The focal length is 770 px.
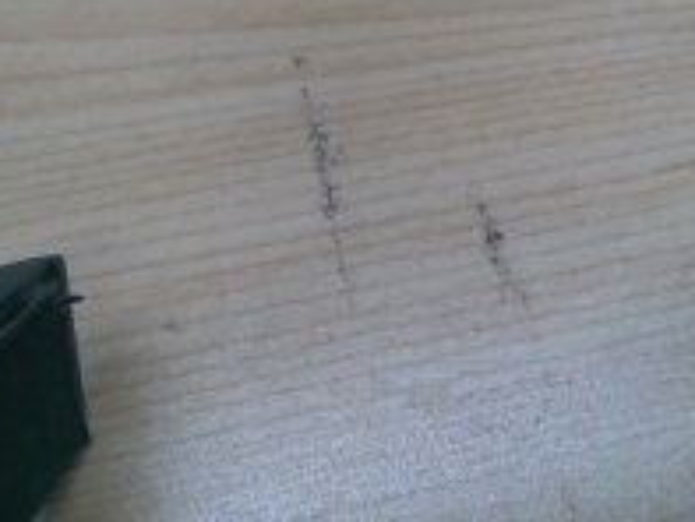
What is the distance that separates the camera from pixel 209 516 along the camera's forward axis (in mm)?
91

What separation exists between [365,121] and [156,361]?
46 millimetres

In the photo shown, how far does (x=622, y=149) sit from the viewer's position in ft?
0.36

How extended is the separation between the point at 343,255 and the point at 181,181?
2.6cm

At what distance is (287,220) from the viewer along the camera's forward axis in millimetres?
108

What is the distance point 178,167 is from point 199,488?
46mm

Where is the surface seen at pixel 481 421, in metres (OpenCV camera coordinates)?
(0.017, 0.020, 0.095)

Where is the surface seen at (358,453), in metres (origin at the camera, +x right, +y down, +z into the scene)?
(0.001, 0.023, 0.094)

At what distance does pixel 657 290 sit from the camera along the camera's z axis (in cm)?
10.2

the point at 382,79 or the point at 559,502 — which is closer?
the point at 559,502

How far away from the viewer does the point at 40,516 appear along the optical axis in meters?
0.09

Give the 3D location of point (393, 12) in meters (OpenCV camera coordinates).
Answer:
(0.007, -0.040, 0.123)

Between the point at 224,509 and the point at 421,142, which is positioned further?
the point at 421,142

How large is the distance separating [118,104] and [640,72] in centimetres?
8.0

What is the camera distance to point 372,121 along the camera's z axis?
4.50 inches

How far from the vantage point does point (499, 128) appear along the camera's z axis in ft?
0.37

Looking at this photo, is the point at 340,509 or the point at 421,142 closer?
the point at 340,509

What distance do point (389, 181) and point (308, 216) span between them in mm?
13

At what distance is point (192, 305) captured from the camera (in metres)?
0.10

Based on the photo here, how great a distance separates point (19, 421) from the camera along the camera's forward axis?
0.241 feet
